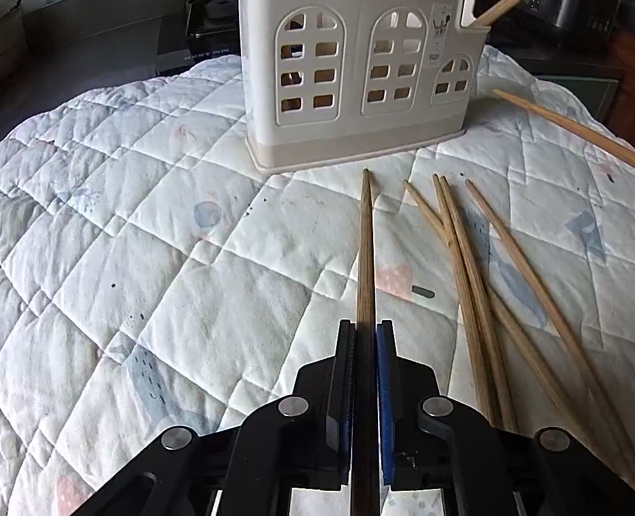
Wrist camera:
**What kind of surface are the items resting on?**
They are resting on a white quilted cloth with faint, faded blue and pink patterns.

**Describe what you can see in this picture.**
A black gripper holds a thin wooden stick that looks like a chopstick, pointing toward a white plastic container with arched, windowed cutouts. More wooden sticks lie to the right on a pale quilted cloth, and one pokes out at the container's upper right. The background is dark, with some black objects in it.

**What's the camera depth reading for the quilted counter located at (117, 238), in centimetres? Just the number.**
23.4

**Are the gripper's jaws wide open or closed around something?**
The jaws are closed around a thin wooden stick.

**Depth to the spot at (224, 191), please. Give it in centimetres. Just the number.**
26.2

